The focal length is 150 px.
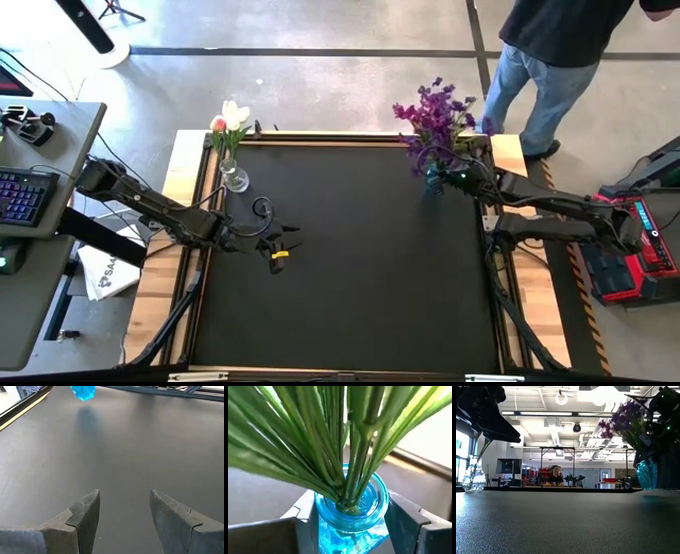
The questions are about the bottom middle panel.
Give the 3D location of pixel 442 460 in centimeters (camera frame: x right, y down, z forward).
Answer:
(19.9, -1.9, 28.3)

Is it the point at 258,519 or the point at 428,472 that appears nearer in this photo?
the point at 258,519

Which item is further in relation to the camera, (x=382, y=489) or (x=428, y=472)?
(x=428, y=472)

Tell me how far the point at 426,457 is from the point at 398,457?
5.2 cm

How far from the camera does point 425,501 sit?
0.25m

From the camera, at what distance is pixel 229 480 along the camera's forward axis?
0.26m

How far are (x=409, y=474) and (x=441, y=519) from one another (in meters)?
0.24

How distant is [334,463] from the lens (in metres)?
0.07

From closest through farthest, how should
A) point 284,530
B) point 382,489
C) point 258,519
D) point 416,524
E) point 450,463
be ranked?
point 284,530
point 416,524
point 382,489
point 258,519
point 450,463

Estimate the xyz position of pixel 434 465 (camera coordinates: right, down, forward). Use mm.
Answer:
(180, -8, 279)

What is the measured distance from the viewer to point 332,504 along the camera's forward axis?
0.281 ft

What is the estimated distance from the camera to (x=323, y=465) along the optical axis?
0.06 m

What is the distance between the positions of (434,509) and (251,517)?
0.955 feet

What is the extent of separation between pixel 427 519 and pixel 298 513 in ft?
0.18

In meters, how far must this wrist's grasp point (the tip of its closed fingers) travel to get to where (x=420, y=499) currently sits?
0.20

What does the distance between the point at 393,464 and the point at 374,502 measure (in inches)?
8.79

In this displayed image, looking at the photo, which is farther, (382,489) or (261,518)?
(261,518)

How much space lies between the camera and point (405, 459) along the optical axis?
0.29 m

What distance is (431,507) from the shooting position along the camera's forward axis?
24.8cm

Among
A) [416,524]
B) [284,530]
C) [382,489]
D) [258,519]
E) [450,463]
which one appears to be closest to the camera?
[284,530]

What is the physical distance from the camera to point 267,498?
0.25 meters

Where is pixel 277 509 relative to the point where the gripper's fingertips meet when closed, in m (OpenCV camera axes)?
(-0.113, 0.044, 0.131)

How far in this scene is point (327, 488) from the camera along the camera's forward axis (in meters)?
0.07

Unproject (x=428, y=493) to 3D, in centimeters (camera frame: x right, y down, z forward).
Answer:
(15.7, 4.1, 26.2)

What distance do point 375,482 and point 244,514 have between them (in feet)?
0.74

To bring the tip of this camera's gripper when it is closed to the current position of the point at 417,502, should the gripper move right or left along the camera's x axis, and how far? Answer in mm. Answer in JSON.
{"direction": "right", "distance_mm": 117}

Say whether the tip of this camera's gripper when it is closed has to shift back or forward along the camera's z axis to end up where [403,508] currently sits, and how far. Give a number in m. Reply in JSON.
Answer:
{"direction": "back", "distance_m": 0.035}
